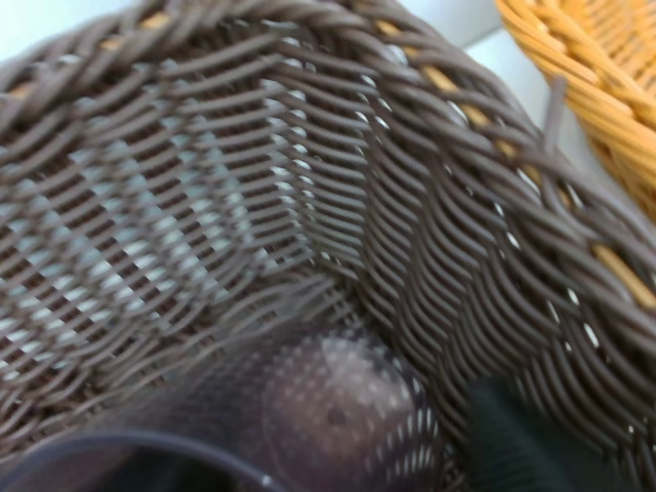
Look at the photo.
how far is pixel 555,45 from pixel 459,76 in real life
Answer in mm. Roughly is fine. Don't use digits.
Fifty-two millimetres.
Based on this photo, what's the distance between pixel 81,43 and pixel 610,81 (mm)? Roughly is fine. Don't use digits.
One hundred thirty-five millimetres.
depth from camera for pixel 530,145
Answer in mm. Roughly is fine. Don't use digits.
One hundred twenty-six millimetres.
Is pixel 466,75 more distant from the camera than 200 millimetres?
No.
